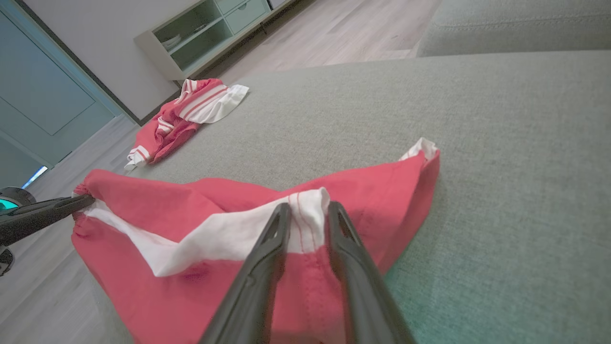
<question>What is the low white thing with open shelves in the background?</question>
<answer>A cabinet</answer>
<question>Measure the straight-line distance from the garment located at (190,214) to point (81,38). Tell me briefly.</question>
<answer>2287 mm or so.</answer>
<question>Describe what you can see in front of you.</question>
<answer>A red and white piece of fabric is held up in front of me, with my gripper's fingers at its middle and another dark gripper holding its left end. Behind it is a grey upholstered surface with another crumpled red and white cloth on it. Further back there are a pale wood-look floor, a low white cabinet and a blue-grey door or panel.</answer>
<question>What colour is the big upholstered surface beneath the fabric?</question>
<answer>Greenish grey</answer>
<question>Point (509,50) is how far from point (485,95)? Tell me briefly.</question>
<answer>Roughly 266 mm.</answer>
